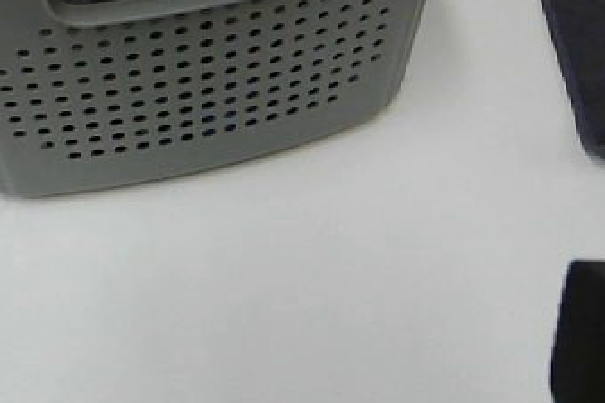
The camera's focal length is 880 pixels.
Camera view: the grey perforated basket near <59, 97> left or right of the gripper? Answer: left
How far should the end effector advance along its axis to be level with the grey perforated basket near <59, 97>? No need to be exact. Answer: 240 millimetres
